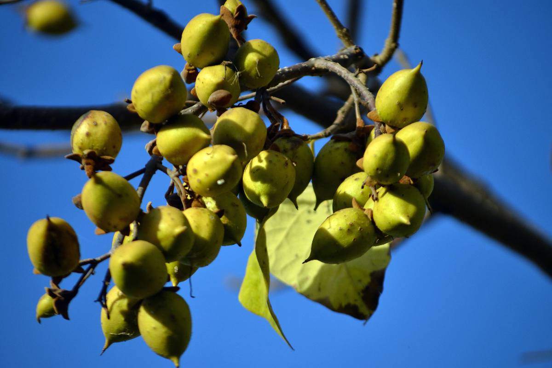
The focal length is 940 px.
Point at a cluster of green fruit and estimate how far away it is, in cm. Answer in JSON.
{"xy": [379, 175], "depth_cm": 44.6}
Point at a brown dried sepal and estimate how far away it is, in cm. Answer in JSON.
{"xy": [91, 162], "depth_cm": 44.0}
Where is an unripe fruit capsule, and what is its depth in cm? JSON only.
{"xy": [298, 162], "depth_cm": 50.2}
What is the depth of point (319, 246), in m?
0.47
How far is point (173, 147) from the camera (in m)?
0.45
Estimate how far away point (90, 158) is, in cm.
44.0
